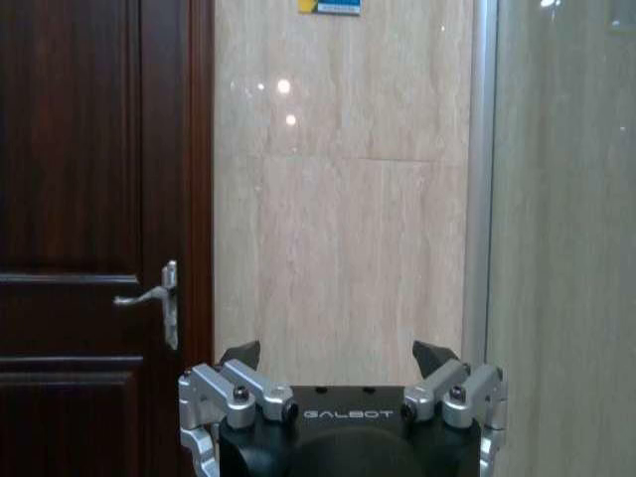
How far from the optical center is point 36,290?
0.695 metres

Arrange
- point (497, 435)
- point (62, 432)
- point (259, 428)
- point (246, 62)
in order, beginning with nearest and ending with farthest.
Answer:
point (259, 428)
point (497, 435)
point (246, 62)
point (62, 432)

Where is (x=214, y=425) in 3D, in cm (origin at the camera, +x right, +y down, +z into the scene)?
(-4.9, 6.2, 14.4)

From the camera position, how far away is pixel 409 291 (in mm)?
655

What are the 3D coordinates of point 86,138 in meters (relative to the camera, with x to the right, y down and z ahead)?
(-0.513, -0.169, 0.689)

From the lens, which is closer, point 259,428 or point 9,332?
point 259,428

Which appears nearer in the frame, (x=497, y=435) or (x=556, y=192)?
(x=497, y=435)

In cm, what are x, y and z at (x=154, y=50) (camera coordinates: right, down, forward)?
(-36.6, -31.3, 69.0)

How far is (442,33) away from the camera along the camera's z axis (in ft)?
2.091

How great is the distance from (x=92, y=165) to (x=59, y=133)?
8.5 centimetres

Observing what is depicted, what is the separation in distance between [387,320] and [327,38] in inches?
17.13

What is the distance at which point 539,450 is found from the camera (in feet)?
2.249

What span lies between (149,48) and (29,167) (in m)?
0.322

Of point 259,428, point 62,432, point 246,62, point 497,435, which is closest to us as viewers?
point 259,428

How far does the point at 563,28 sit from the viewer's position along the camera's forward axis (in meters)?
0.620

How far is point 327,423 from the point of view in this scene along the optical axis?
0.406ft

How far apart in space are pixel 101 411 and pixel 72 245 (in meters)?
0.287

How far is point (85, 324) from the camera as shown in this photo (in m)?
0.705

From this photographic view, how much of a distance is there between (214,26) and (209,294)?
375 millimetres

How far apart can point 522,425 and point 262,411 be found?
29.97 inches

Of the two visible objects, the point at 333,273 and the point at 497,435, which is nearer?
the point at 497,435

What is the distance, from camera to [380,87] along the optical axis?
0.633 metres

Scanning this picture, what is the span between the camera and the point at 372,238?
644 millimetres
